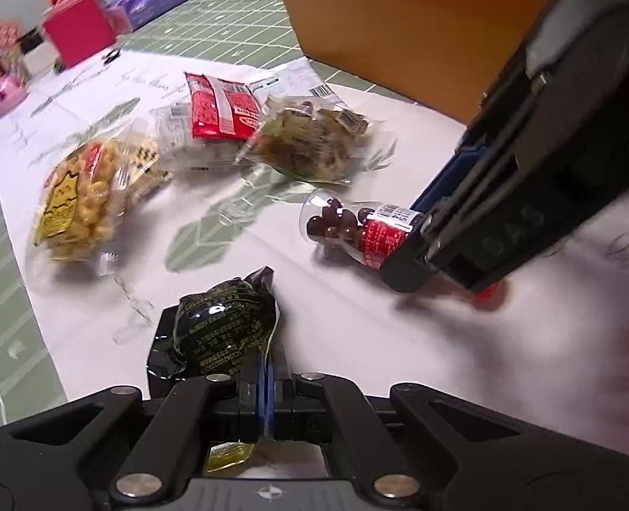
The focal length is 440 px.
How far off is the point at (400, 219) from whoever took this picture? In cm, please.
I'd say 19.0 cm.
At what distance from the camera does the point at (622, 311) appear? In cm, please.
The point at (622, 311) sits about 16.2 cm away.
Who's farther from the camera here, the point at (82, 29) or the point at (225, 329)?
The point at (82, 29) lies farther out.
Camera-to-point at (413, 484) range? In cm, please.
Approximately 6.1 cm.
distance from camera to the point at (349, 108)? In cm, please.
31.5 cm from the camera.
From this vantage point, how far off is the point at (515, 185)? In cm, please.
The point at (515, 185) sits about 8.6 cm away.
